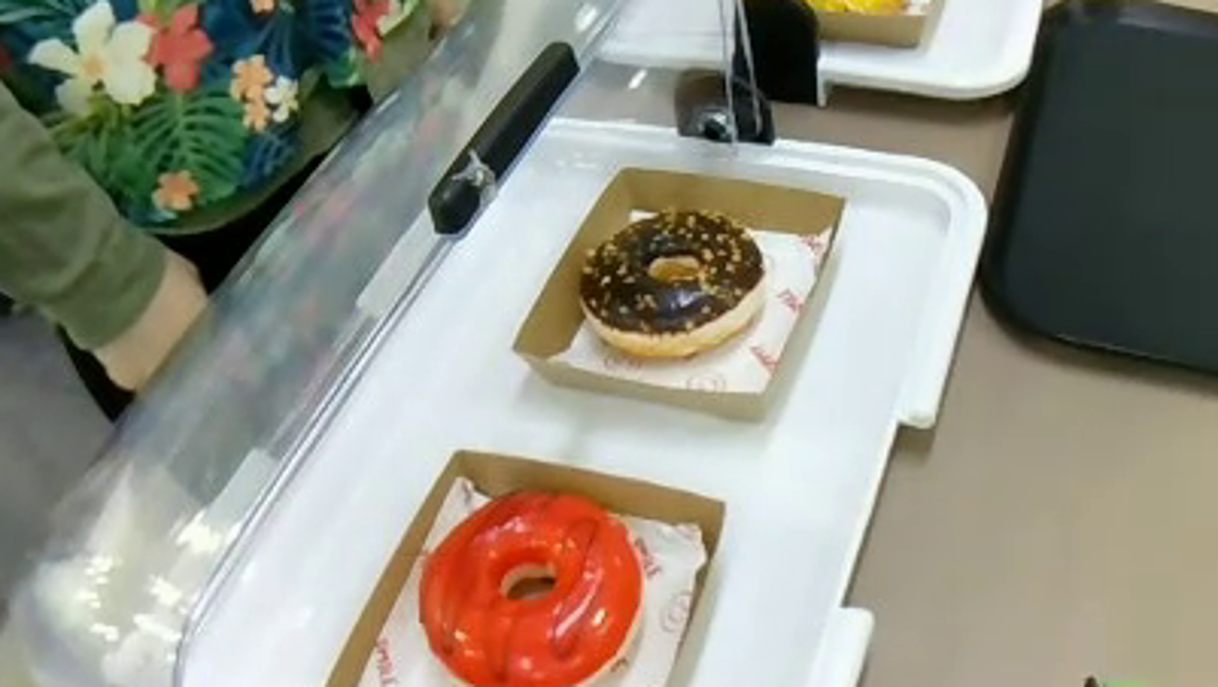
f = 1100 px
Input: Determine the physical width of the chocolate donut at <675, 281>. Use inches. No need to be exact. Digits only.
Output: 4
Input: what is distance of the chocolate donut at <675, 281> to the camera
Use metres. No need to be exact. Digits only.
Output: 0.54
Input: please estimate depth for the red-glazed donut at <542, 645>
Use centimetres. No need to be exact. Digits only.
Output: 41
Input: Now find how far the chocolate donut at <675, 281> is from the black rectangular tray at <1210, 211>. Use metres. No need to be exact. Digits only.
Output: 0.31
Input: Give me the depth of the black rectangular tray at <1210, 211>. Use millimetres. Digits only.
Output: 580
